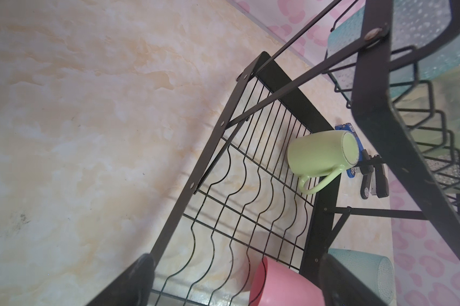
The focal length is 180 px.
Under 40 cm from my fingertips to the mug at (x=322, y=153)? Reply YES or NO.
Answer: YES
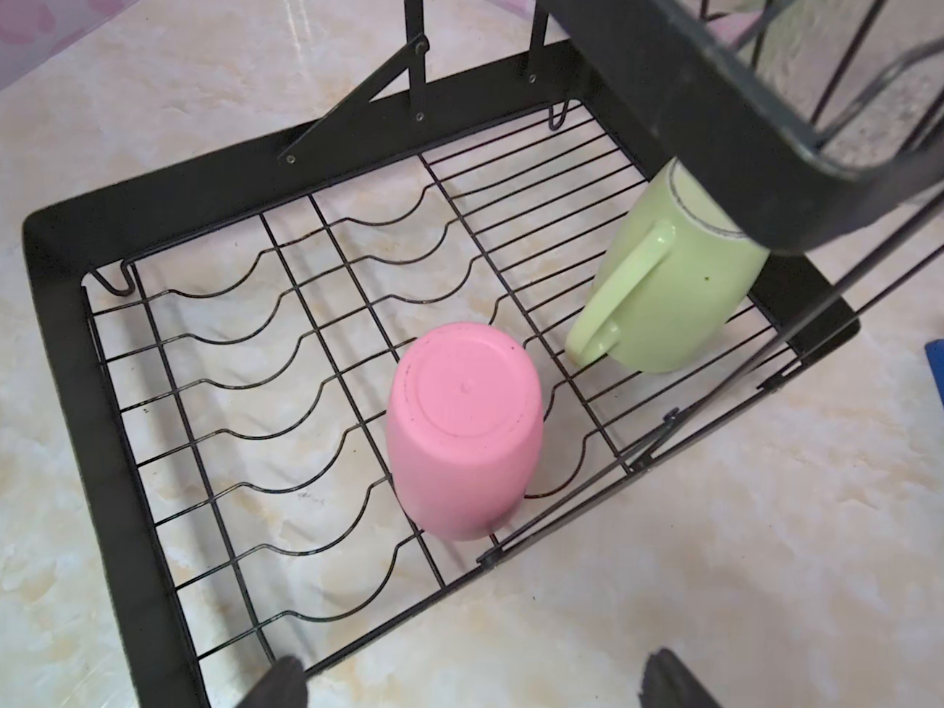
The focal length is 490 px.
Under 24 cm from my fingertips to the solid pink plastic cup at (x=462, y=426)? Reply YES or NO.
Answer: YES
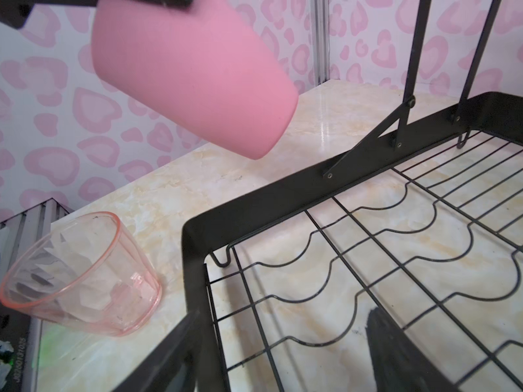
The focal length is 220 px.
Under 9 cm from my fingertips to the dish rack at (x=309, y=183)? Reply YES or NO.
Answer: NO
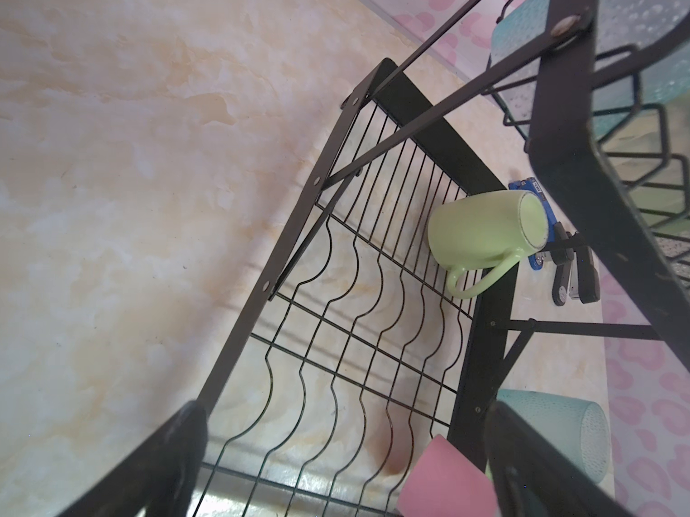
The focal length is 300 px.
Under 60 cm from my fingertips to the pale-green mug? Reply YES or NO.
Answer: YES
